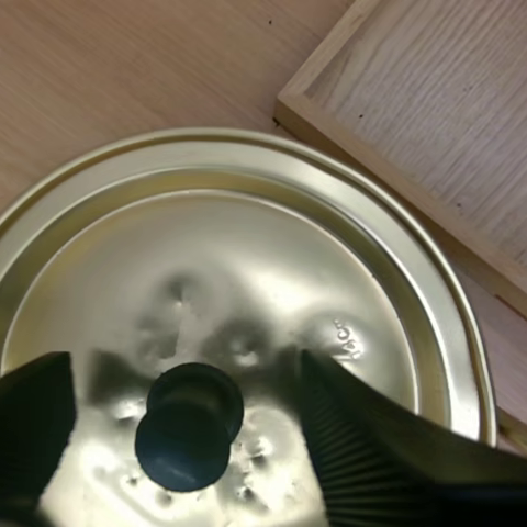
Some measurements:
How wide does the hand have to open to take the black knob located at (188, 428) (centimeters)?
About 2.2 cm
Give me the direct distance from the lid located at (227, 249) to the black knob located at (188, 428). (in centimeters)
About 5.4 cm
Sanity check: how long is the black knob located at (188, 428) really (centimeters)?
About 3.4 cm
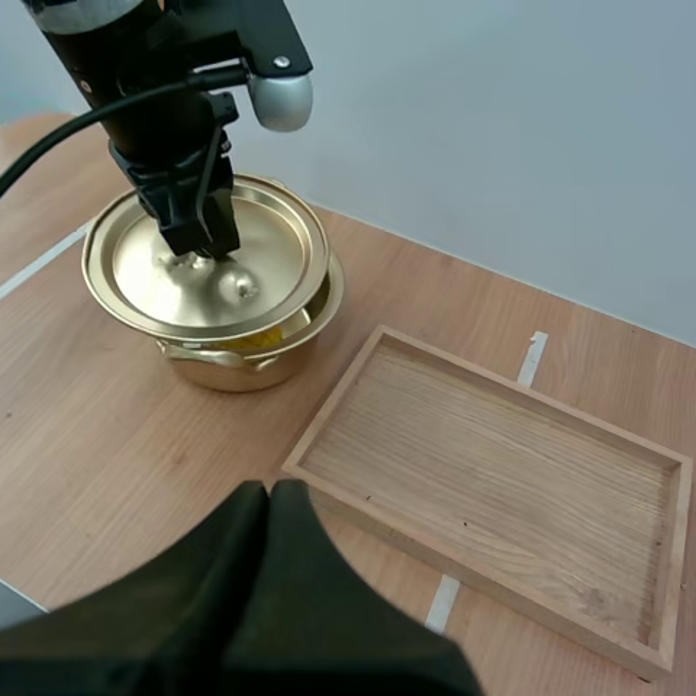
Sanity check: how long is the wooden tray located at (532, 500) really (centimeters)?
About 25.9 cm
